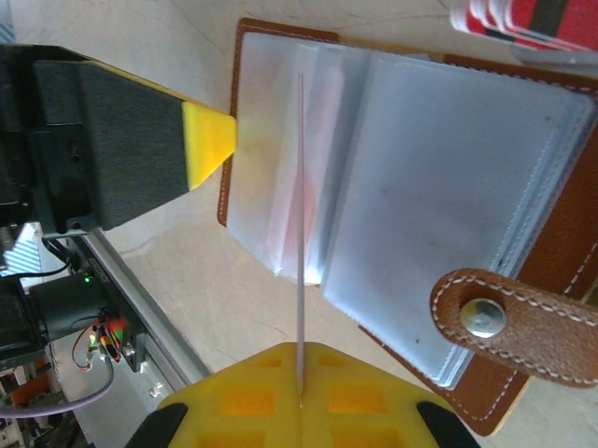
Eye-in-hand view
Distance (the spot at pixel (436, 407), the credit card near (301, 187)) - 9.2 cm
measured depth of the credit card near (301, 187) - 13.9 cm
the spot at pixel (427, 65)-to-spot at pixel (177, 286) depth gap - 18.2 cm
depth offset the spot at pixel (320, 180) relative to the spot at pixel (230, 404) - 6.6 cm
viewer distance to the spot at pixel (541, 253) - 9.3 cm
